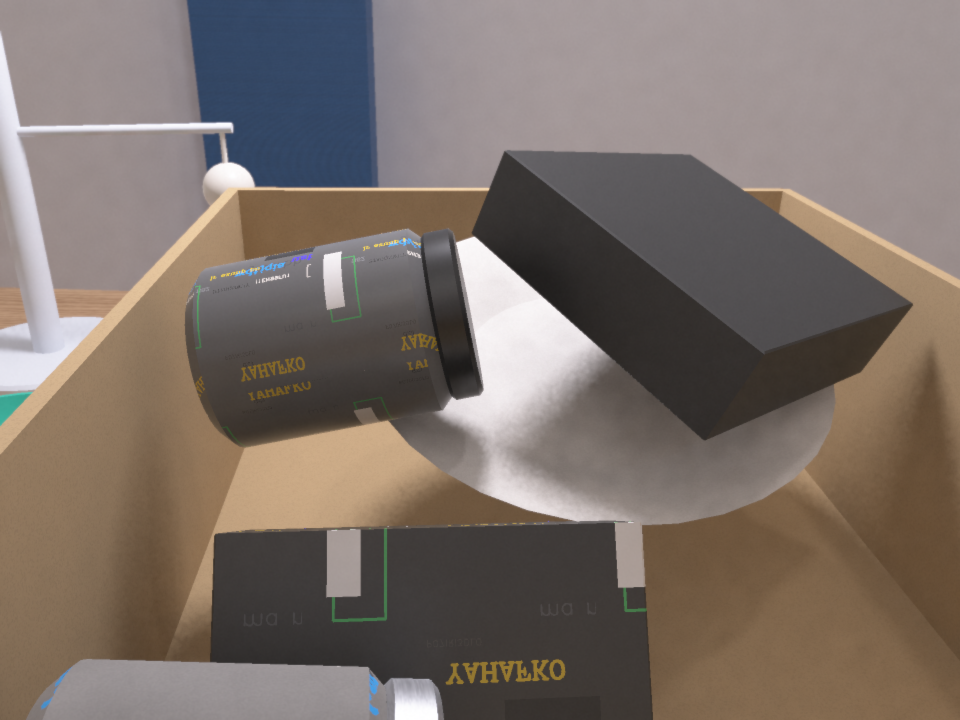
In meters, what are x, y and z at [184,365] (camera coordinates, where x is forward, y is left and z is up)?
(0.432, 0.155, -0.003)

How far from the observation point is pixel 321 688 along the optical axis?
21.7 centimetres

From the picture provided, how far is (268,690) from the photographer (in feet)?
0.700

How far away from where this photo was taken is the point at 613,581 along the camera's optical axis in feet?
0.988

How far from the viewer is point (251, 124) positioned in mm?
2186

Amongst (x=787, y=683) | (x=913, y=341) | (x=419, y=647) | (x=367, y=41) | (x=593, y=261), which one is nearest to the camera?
(x=419, y=647)

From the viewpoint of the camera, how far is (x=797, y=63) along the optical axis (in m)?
2.415

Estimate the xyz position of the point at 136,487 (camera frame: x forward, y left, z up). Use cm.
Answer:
(35.7, 14.9, -5.5)

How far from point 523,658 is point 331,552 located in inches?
3.09

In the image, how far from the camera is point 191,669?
0.721 feet

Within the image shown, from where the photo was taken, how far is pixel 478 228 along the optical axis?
1.323 ft

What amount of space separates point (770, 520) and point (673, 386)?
214 mm

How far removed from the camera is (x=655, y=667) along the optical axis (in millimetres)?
394

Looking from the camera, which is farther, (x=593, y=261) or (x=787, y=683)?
(x=787, y=683)

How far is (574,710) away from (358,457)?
0.303 meters

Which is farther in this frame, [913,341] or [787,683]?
[913,341]

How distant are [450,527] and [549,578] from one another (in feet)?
0.133
